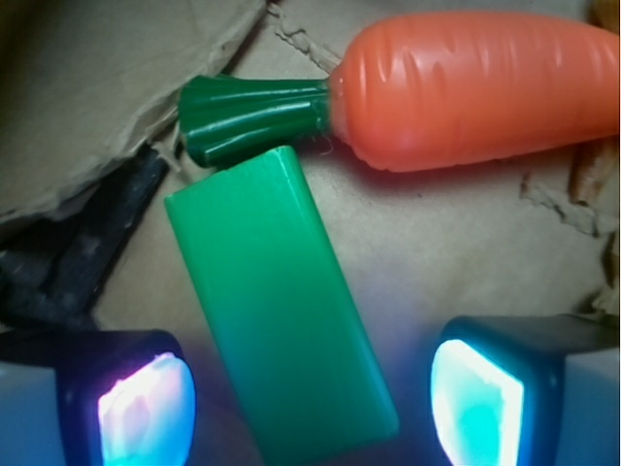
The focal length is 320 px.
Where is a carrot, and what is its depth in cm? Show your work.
Location: (430, 89)
Opposite edges: (392, 19), (409, 170)
Span in pixels = sqrt((409 - 392)^2 + (170 - 19)^2) = 152 px
Real span ≈ 2.8 cm
Depth = focal length * real span / span in pixels = 320 * 2.8 / 152 = 5.9 cm
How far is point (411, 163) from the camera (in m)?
0.06
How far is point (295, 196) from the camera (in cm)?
6.6
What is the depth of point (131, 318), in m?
0.09
